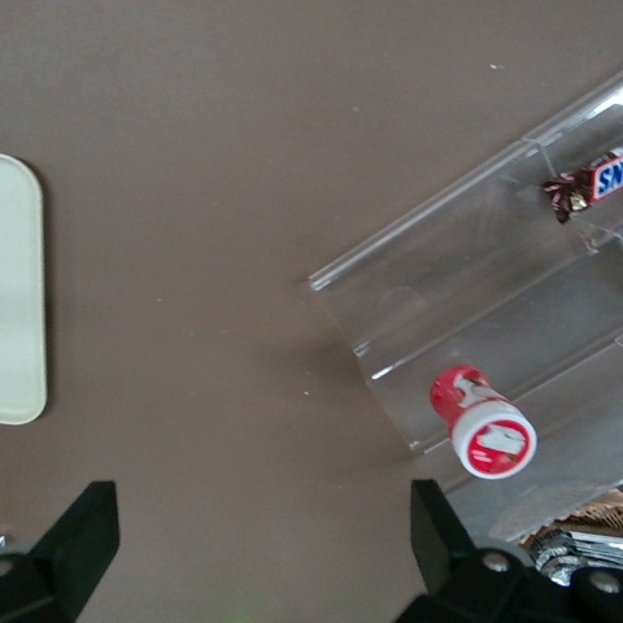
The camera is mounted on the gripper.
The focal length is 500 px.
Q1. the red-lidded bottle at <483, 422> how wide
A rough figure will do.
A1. 2 inches

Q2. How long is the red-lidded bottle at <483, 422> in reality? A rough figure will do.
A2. 4 inches

